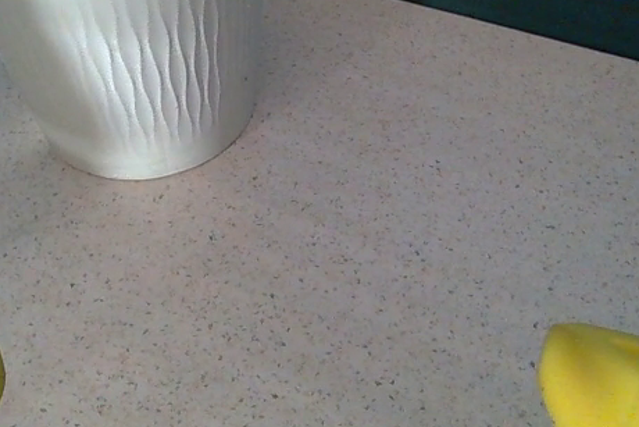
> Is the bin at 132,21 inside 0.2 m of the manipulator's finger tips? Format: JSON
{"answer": false}
